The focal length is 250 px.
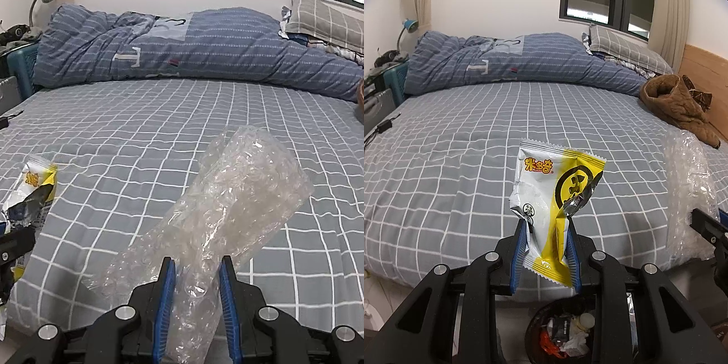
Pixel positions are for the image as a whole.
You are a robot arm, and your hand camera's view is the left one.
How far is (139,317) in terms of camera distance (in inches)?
2.83

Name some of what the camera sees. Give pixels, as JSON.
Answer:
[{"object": "clear bubble wrap sheet", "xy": [226, 202]}, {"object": "wrapper", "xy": [32, 191]}]

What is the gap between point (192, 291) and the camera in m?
0.11

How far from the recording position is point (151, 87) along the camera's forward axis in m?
0.90

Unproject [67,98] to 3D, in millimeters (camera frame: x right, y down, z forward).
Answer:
(-452, -334, 887)

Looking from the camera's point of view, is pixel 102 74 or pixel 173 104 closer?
pixel 173 104

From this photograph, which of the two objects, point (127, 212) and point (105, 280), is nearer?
point (105, 280)

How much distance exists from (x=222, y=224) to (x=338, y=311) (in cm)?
20.1

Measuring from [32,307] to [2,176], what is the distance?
0.32 meters

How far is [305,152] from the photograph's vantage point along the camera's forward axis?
465 mm

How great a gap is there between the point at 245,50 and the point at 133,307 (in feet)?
3.14

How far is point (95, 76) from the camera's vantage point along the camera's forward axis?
100.7 centimetres

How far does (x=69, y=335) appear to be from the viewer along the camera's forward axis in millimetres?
66

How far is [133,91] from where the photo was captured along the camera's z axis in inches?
34.61

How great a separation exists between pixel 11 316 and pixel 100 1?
149.4cm

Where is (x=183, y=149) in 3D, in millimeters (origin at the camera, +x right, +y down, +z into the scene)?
(3, -63, 489)

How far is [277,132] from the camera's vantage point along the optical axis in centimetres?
55.3

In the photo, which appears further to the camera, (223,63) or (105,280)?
(223,63)
